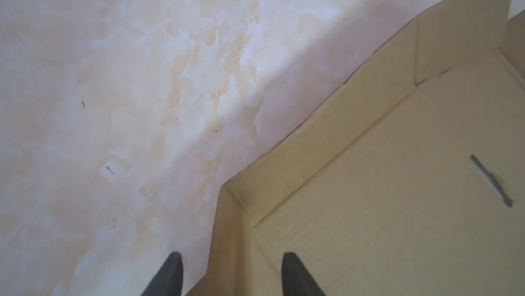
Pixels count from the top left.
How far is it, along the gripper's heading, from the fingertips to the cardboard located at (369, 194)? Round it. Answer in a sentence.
The along-axis distance from the fingertips to the cardboard located at (369, 194) works out to 2 in.
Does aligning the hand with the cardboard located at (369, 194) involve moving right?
Yep.
